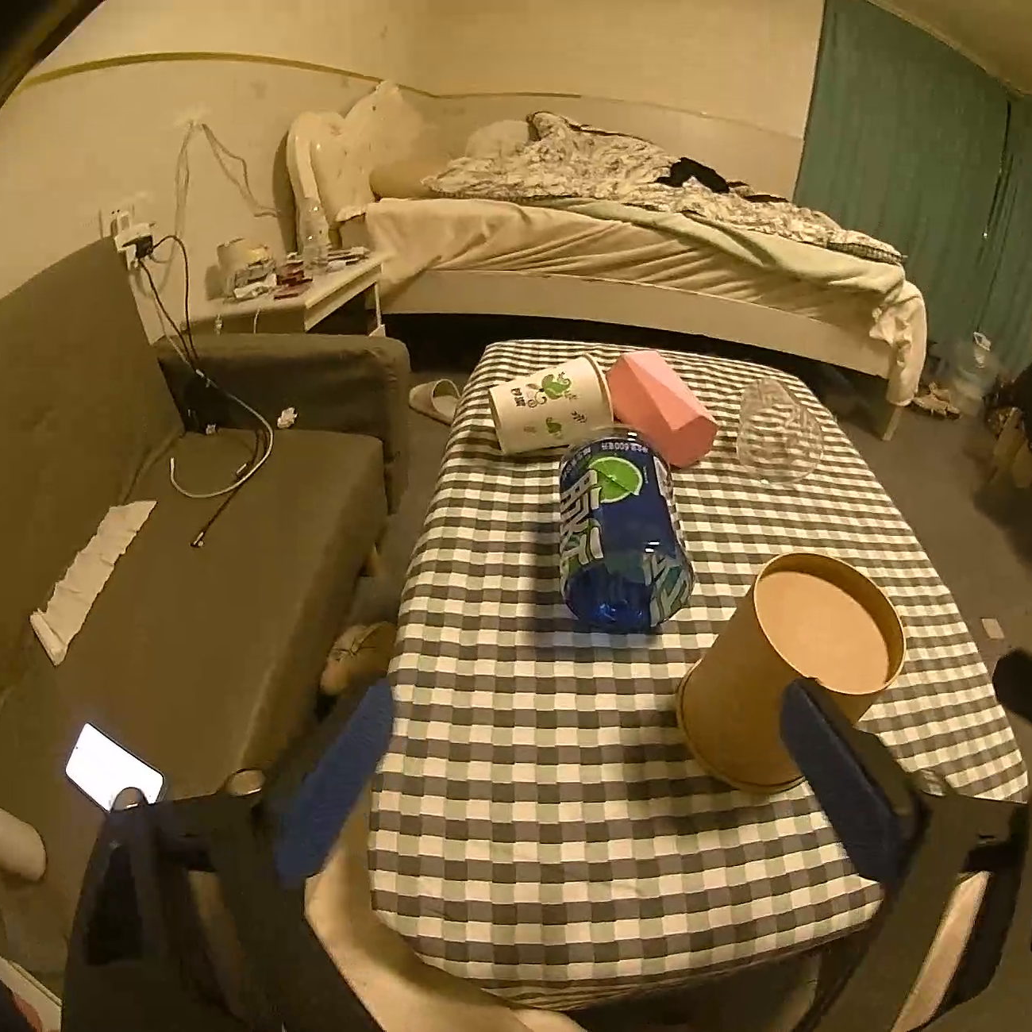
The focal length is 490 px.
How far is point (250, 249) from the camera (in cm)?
86.2
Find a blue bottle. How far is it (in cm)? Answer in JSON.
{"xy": [621, 540], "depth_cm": 23.1}
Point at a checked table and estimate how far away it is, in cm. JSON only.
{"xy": [589, 778], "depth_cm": 20.7}
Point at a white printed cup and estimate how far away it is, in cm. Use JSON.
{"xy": [549, 405], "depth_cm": 34.1}
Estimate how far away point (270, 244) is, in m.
1.03
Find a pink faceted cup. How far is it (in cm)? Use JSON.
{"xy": [660, 405], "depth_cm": 36.5}
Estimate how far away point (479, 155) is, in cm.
138.5
